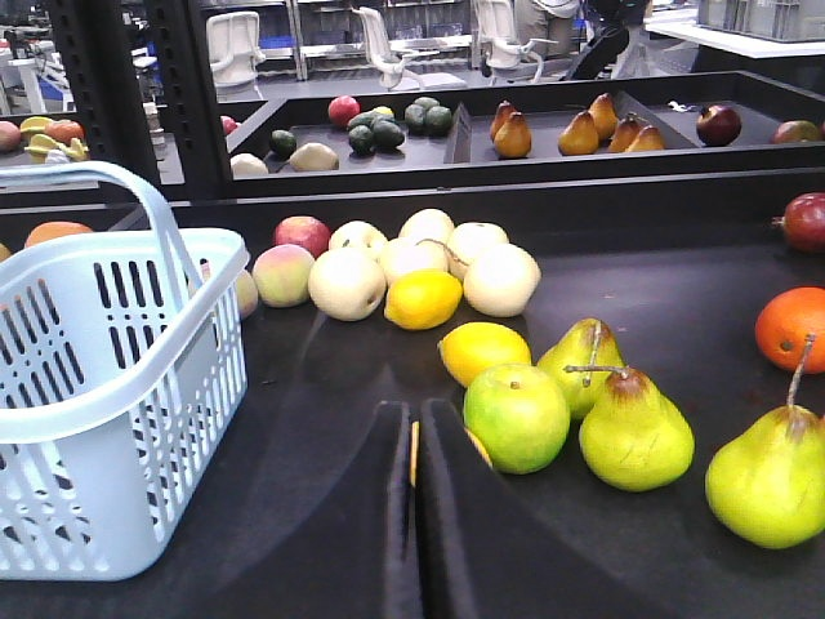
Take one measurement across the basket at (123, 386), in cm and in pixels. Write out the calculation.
True size ≈ 25.7 cm
Edge pixels: (123, 170), (123, 577)
Size in pixels = 577 - 170 = 407 px
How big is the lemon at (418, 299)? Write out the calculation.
True size ≈ 7.9 cm
Edge pixels: (387, 299), (459, 299)
Size in pixels = 459 - 387 = 72 px
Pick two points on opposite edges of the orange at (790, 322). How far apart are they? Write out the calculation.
True size ≈ 7.3 cm
Edge pixels: (790, 290), (790, 370)
Size in pixels = 370 - 290 = 80 px
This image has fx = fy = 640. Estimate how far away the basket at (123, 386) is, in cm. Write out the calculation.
Depth = focal length · true size / size in pixels = 640 · 25.7 / 407 = 40.4 cm
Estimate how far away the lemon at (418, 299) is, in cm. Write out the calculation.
Depth = focal length · true size / size in pixels = 640 · 7.9 / 72 = 70.2 cm
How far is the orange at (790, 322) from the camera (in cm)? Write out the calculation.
Depth = focal length · true size / size in pixels = 640 · 7.3 / 80 = 58.4 cm
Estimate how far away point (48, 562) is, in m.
0.411
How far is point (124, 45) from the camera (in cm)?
93.4
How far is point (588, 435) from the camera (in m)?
0.463
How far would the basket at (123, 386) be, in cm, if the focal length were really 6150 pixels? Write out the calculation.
Depth = focal length · true size / size in pixels = 6150 · 25.7 / 407 = 388.3 cm
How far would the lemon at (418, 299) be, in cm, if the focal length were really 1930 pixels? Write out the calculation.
Depth = focal length · true size / size in pixels = 1930 · 7.9 / 72 = 211.8 cm
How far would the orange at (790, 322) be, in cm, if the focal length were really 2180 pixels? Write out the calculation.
Depth = focal length · true size / size in pixels = 2180 · 7.3 / 80 = 198.9 cm
